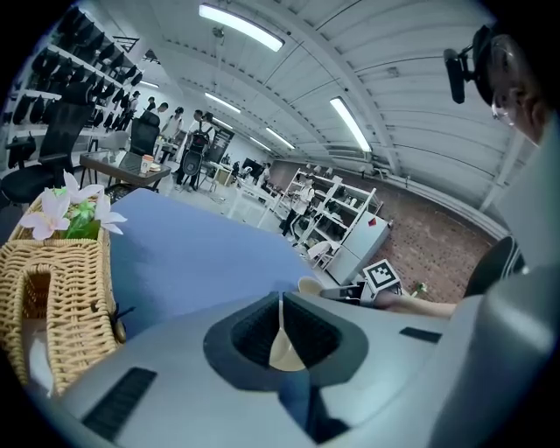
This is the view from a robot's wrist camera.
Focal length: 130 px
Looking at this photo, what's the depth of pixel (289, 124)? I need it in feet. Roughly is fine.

12

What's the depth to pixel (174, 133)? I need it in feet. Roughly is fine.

8

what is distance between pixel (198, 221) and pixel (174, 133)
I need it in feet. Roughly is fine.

13

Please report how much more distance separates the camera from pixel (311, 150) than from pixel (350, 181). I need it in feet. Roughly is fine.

3

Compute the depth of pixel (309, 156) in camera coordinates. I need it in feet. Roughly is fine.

15

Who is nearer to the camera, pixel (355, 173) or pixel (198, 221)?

pixel (198, 221)

